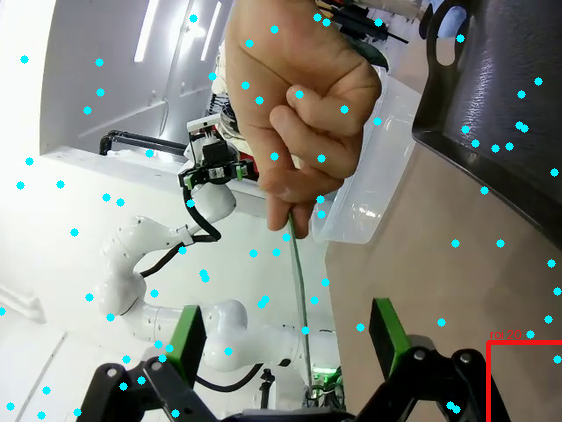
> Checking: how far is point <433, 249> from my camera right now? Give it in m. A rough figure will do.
0.37m.
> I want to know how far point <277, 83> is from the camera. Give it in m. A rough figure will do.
0.19m.
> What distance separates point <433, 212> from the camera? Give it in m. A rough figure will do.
0.40m.
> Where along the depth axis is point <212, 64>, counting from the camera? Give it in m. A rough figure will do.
5.26m.
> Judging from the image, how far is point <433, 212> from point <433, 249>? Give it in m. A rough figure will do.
0.05m.
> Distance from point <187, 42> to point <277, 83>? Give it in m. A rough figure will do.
4.48m.
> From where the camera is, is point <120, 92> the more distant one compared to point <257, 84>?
Yes.
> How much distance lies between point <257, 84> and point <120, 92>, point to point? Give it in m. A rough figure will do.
3.04m.
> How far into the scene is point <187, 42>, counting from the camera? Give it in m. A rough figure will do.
3.78m.
